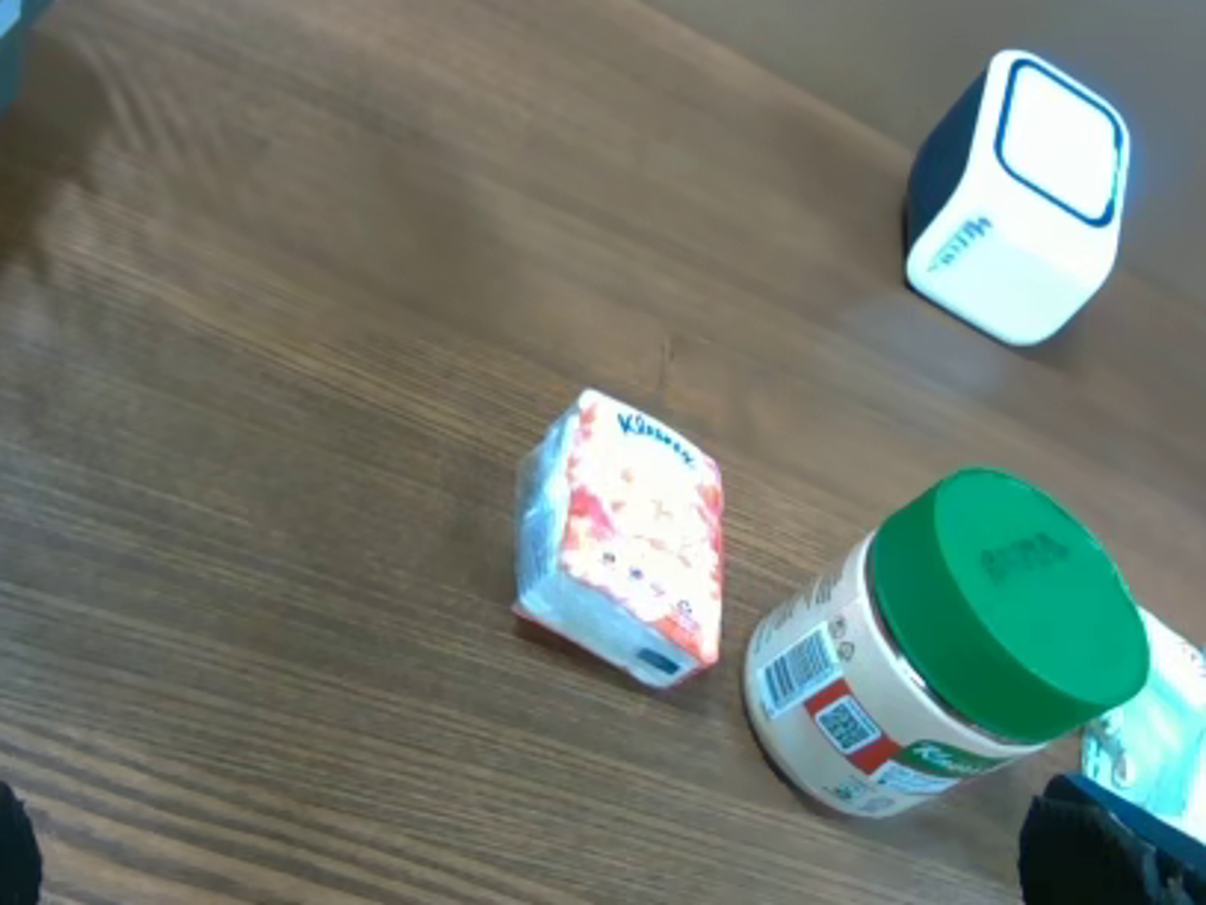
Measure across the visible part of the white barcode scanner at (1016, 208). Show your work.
Actual span ≈ 13.7 cm
Edges: (956, 314), (1085, 88)
Span in the image = sqrt((1085 - 956)^2 + (314 - 88)^2) = 260 px
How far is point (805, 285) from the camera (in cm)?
44.1
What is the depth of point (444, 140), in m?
0.388
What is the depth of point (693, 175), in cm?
45.8
